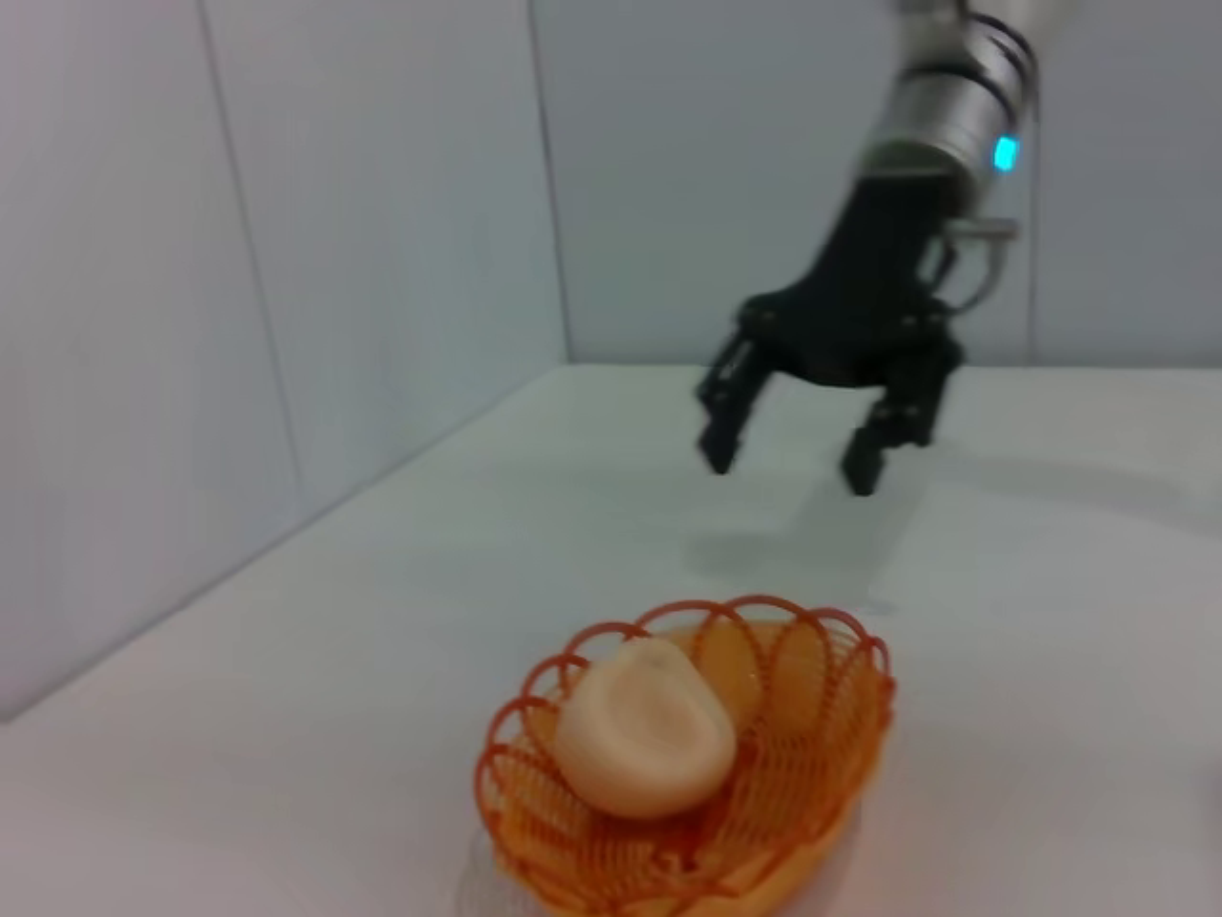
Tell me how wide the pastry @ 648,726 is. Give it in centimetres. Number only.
6.0
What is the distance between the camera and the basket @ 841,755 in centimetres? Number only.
40.7
